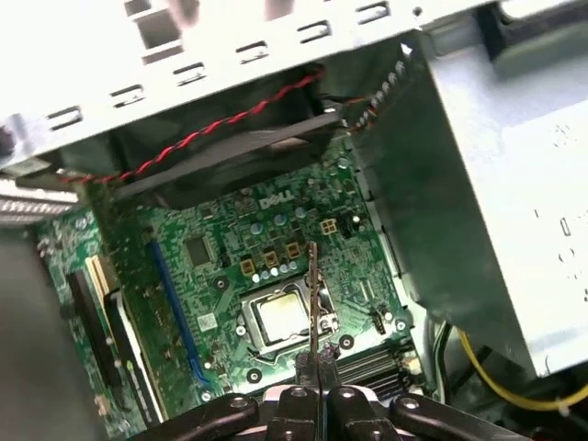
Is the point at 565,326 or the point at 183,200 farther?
the point at 183,200

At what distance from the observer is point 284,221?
27.9cm

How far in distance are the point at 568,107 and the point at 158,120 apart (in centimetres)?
15.5

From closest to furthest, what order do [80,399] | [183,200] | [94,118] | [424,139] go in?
[94,118]
[424,139]
[183,200]
[80,399]

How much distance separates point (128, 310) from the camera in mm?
205

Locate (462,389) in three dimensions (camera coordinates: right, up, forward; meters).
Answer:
(0.138, -0.133, 0.293)

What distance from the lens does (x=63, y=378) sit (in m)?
0.254

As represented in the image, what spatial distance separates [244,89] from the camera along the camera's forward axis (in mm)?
129

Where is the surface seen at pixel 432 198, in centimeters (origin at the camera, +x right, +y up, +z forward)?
(6.9, 1.3, 17.9)

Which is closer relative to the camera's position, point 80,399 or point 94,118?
point 94,118

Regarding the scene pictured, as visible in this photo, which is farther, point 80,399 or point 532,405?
point 80,399

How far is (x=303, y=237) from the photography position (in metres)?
0.280

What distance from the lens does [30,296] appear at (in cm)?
25.2

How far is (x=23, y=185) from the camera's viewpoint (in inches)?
6.82

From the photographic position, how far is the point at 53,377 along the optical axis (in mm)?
246

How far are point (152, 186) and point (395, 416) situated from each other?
0.365 ft

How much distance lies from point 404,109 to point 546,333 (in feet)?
0.368

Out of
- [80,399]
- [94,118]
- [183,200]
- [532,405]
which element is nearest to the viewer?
[94,118]

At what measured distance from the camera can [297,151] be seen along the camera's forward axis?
0.200m

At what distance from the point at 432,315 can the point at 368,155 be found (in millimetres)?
140

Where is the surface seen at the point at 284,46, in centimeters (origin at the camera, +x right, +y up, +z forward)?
(-0.3, 6.0, 12.2)

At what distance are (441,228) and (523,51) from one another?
8.2 centimetres

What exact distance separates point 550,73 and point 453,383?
0.243 m
